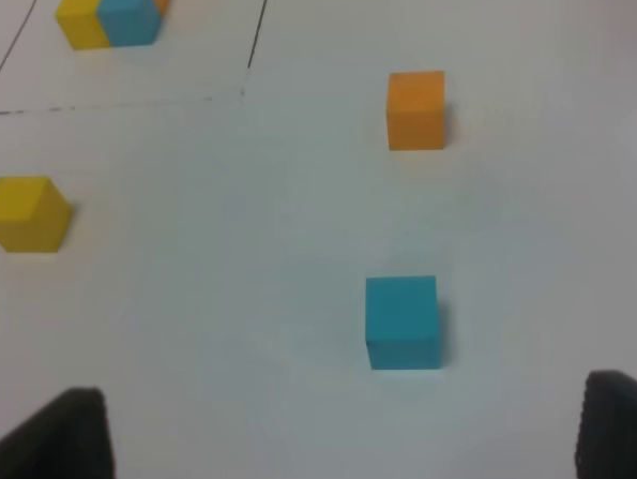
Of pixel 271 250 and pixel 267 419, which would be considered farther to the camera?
pixel 271 250

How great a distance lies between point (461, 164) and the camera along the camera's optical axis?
477mm

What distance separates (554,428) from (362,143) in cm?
24.8

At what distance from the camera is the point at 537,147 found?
47.8 centimetres

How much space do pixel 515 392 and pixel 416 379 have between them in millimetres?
54

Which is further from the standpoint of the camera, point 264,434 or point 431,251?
point 431,251

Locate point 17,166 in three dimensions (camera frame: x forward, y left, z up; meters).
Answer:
(0.525, 0.240, 0.058)

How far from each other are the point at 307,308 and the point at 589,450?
0.994 ft

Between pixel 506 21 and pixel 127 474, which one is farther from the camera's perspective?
pixel 506 21

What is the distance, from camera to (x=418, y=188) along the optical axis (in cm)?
46.7

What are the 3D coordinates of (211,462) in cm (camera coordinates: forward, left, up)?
(35.8, 5.9, -12.2)

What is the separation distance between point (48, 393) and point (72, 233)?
0.127 meters

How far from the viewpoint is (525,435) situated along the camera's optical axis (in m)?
0.349

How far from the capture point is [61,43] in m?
0.626

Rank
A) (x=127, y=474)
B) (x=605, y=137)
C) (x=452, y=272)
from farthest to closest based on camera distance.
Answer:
(x=605, y=137) → (x=452, y=272) → (x=127, y=474)

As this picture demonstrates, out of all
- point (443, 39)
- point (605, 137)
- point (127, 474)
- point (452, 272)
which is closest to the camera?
point (127, 474)

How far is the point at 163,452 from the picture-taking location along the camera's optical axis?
0.364m

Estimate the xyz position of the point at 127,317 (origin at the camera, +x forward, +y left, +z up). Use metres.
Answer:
(0.423, 0.123, -0.051)

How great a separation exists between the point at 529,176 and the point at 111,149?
0.322m

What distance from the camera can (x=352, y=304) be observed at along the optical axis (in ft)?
1.350

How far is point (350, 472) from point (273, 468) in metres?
0.042

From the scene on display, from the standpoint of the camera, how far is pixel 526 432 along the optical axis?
350 millimetres

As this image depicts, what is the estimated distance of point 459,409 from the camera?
14.25 inches
